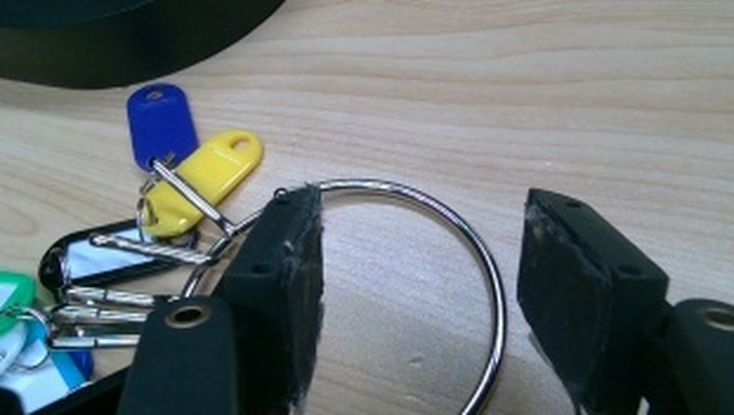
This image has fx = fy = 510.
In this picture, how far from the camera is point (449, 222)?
146 mm
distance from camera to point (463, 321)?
129 mm
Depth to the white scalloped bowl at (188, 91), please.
not found
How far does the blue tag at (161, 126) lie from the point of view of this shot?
184 mm
